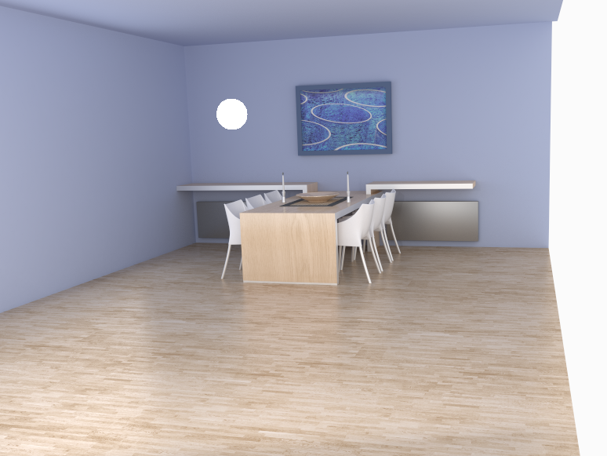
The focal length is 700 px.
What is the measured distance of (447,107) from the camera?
8.57 meters

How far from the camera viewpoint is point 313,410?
3.84 m

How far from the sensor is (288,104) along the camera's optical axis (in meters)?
9.20

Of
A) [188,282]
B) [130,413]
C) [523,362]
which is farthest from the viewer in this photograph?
[188,282]

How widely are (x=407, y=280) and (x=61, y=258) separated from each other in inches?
137

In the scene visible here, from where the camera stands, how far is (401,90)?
8714mm

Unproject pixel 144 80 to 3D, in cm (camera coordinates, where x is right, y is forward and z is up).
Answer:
(-193, 859, 180)

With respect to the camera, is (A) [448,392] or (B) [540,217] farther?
(B) [540,217]

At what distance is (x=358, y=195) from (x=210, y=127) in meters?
2.43

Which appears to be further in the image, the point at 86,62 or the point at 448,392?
the point at 86,62

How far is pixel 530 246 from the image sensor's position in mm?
8496

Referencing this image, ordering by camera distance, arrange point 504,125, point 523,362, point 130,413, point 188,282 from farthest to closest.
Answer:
point 504,125 > point 188,282 > point 523,362 > point 130,413

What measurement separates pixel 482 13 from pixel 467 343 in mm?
4049

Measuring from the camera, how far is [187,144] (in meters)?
9.66

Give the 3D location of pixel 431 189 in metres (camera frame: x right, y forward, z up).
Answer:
(1.63, 8.77, 0.49)

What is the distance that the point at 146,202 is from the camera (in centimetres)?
864

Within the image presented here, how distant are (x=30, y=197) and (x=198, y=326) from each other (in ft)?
7.57

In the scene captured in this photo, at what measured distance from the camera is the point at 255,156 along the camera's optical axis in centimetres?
945

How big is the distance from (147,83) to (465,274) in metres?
4.50

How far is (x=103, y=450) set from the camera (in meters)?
3.48

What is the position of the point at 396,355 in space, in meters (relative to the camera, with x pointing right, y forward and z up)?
(0.63, 4.68, -0.87)

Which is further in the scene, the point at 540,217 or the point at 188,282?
the point at 540,217

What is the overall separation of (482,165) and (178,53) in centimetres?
427
